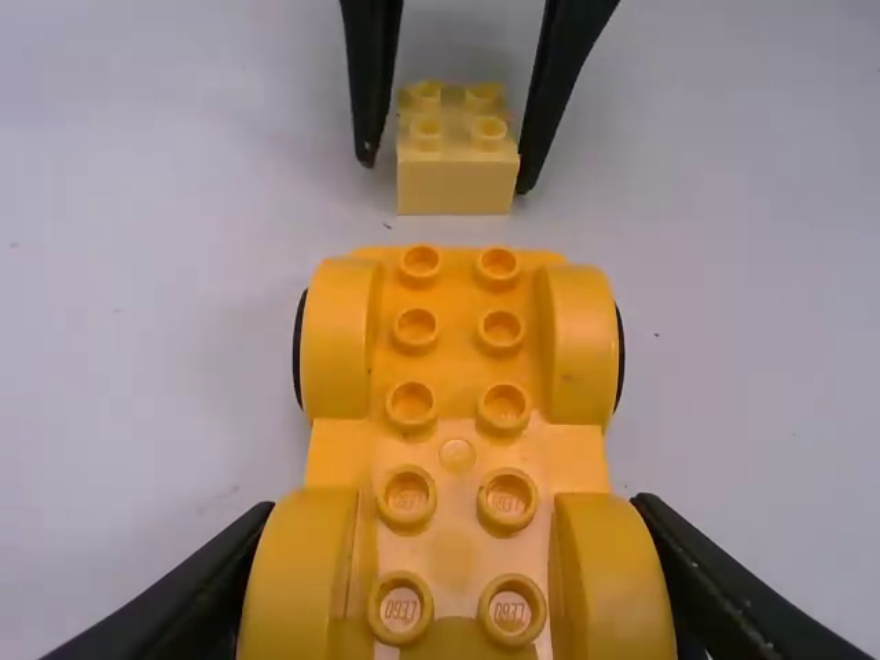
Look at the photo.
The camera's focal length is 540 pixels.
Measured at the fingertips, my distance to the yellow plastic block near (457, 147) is 93 mm.
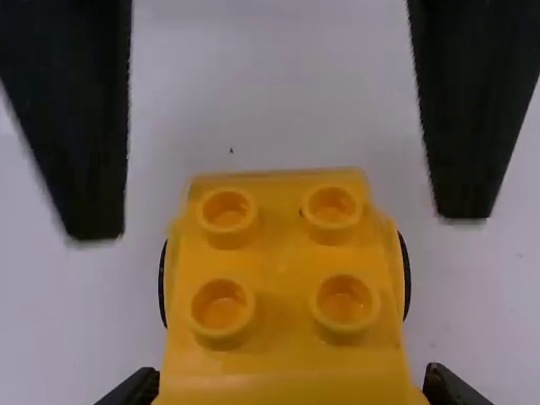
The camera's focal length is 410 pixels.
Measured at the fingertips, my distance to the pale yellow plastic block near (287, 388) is 38 mm.
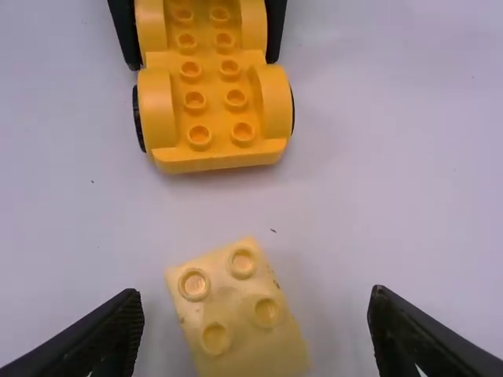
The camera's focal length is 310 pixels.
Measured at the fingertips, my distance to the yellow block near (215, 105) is 76 mm.
